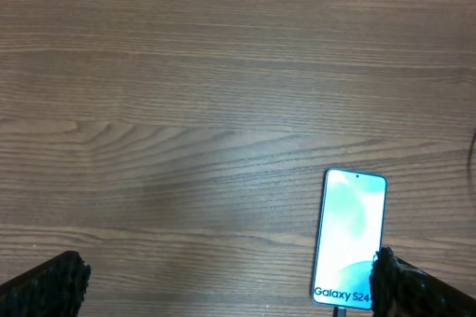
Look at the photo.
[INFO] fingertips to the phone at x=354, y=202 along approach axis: 232 millimeters
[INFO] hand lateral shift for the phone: Right by 144 millimeters
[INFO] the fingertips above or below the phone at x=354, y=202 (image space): Below
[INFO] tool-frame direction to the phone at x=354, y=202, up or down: Down
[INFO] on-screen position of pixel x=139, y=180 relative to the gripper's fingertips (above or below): Above
